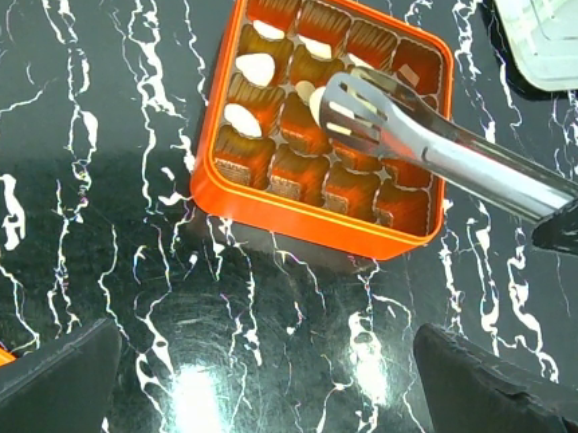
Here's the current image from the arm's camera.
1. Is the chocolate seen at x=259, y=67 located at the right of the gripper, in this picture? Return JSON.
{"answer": false}
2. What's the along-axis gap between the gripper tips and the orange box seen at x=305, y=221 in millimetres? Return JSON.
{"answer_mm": 191}
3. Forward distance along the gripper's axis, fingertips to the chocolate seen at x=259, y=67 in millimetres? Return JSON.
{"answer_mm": 299}
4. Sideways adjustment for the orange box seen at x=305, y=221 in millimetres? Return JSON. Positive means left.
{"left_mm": -23}
